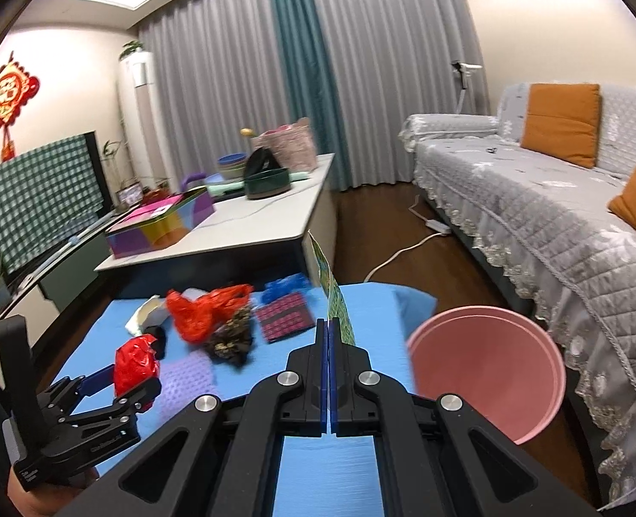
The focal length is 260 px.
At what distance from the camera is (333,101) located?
6.103ft

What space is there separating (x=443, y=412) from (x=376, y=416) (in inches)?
0.75

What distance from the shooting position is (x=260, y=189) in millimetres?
697

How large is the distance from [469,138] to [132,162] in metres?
2.581

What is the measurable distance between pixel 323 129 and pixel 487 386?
209.3cm

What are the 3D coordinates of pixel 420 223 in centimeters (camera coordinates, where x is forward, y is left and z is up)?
(135.9, -55.9, 19.2)

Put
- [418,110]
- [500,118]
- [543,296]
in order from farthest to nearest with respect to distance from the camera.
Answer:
[418,110] → [500,118] → [543,296]

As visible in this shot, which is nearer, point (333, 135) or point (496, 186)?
point (496, 186)

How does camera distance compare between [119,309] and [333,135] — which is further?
[333,135]

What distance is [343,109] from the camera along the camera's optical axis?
188.4 cm

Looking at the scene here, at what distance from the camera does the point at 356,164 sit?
6.992 feet

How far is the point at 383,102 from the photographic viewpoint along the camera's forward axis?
1828 mm

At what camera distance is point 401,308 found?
0.415 m

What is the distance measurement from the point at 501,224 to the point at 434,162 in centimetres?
67.2

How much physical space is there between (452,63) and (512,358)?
85.93 inches

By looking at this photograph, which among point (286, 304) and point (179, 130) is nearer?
point (286, 304)

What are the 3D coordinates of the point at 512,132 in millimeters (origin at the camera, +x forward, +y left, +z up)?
(1174, -1213, 805)

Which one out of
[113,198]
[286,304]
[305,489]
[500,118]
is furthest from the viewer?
[113,198]

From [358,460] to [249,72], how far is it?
2466 millimetres

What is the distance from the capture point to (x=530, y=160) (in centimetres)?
70.3

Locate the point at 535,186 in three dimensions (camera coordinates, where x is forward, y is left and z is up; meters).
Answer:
(0.454, -0.522, 0.179)

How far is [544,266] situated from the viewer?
0.423 meters

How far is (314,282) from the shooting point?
48.5 cm
